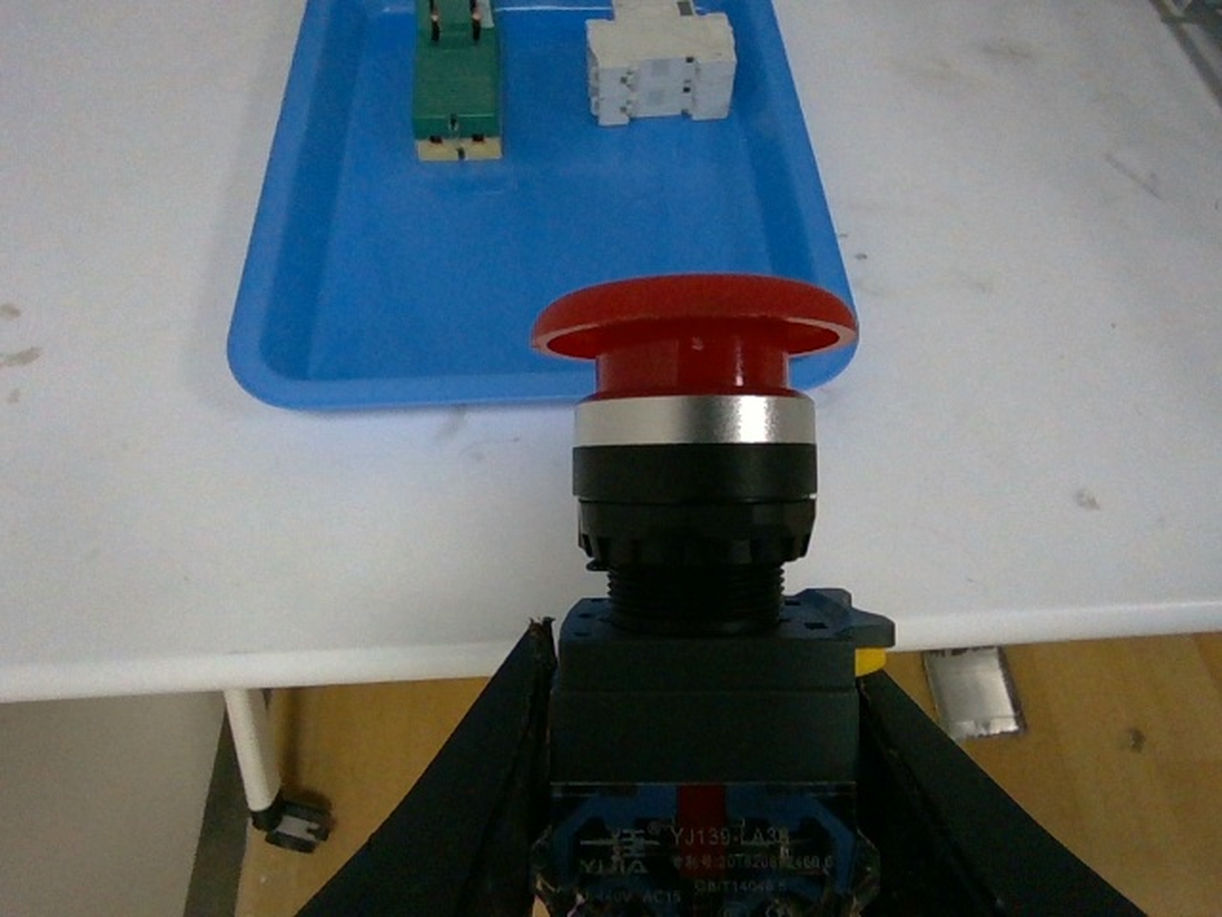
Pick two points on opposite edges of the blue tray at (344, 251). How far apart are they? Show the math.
Physical size ≈ 26.3 cm
Opposite edges: (260, 204), (823, 204)
Apparent size = 823 − 260 = 563 px
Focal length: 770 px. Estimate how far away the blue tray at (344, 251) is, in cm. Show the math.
Distance = focal length × physical size / apparent size = 770 × 26.3 / 563 = 36.0 cm
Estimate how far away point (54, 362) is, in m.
0.348
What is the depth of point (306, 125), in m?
0.376
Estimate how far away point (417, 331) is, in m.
0.358
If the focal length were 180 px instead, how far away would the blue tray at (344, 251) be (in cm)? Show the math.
Distance = focal length × physical size / apparent size = 180 × 26.3 / 563 = 8.4 cm
